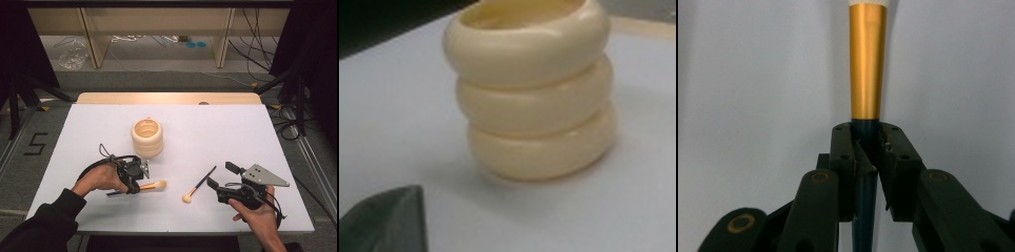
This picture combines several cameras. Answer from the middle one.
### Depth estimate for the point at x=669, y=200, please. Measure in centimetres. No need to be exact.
31 centimetres

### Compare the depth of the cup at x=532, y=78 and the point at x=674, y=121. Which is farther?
The point at x=674, y=121

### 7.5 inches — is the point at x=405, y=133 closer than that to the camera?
No

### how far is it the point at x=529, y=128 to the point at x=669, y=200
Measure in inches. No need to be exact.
4 inches

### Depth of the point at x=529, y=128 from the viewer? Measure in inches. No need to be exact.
13 inches

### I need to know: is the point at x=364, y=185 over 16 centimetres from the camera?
Yes

